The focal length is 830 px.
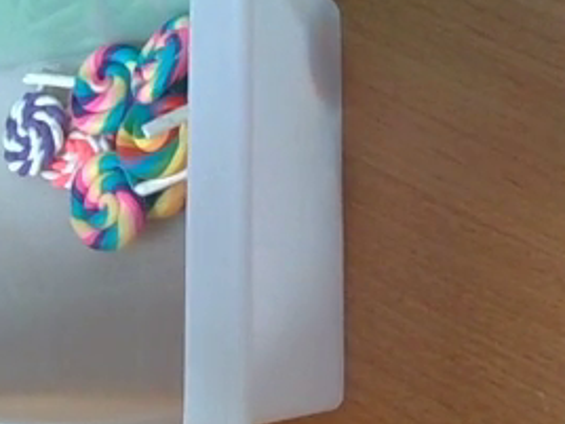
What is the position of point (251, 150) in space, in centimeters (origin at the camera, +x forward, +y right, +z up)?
(13.4, -0.5, 1.0)

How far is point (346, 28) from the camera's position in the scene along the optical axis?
21.5cm

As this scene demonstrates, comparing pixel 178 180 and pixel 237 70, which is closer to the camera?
pixel 237 70

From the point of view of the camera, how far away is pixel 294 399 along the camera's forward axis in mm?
170

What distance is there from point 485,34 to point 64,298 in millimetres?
133

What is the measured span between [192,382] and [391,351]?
7.9cm

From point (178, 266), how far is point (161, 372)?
28mm

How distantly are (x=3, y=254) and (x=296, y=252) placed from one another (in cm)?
10.9

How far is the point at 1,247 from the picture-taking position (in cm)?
24.5

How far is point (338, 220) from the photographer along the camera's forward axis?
203 mm

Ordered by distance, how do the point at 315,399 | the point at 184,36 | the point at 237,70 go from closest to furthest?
the point at 237,70 < the point at 315,399 < the point at 184,36

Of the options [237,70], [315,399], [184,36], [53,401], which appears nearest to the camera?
[237,70]

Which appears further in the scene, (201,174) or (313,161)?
(313,161)

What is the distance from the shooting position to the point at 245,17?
136mm

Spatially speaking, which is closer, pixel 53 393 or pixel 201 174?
pixel 201 174

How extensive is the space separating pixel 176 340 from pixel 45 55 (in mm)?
95

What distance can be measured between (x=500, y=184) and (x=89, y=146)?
112 millimetres

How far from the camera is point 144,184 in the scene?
0.696 feet

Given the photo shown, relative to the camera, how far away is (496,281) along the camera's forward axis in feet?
0.62

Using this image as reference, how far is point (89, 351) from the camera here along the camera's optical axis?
226mm

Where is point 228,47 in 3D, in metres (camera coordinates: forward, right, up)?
(0.135, -0.009, 0.027)

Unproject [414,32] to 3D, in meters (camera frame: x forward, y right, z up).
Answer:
(0.207, 0.033, 0.045)

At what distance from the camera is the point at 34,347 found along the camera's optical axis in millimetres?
234
